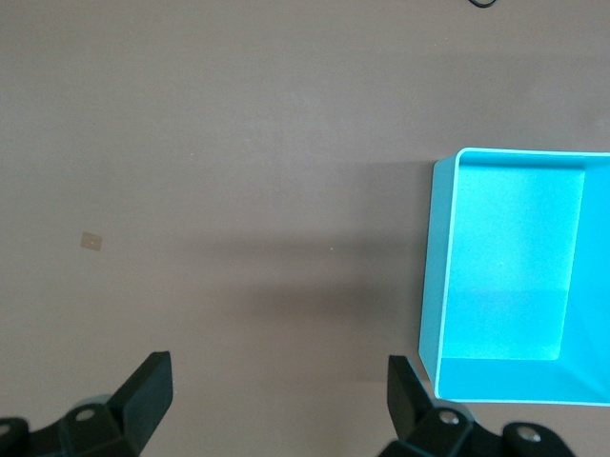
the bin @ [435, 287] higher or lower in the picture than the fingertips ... Higher
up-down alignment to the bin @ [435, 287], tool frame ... Down: 2.2 inches
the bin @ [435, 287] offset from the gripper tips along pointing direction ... 12.7 inches
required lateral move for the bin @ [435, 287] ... Right
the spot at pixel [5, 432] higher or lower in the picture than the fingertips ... Lower
